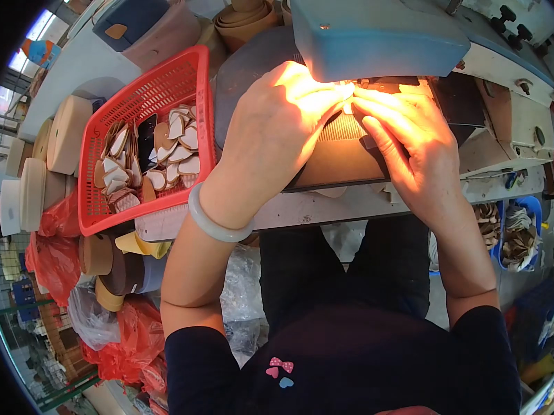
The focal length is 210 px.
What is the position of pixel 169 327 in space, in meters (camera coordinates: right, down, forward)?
(-0.141, 0.147, 0.214)

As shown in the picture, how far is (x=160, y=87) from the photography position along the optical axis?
37.5cm

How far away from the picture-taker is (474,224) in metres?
0.158

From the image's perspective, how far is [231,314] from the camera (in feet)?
2.622

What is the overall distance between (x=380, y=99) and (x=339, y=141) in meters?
0.059

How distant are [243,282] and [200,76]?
0.701m

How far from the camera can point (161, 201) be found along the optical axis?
28.7 cm

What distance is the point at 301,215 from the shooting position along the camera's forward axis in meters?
0.375

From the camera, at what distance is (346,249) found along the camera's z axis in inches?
41.95

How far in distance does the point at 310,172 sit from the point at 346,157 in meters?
0.036

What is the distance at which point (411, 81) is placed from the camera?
178mm

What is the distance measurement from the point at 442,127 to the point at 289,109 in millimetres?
135

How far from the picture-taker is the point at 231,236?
0.601 ft

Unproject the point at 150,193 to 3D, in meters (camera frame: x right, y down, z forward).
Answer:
(-0.288, -0.034, 0.421)

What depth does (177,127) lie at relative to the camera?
0.380 m

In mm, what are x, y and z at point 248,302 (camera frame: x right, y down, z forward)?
(-122, 381, 799)

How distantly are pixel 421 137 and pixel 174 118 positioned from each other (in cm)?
46.3
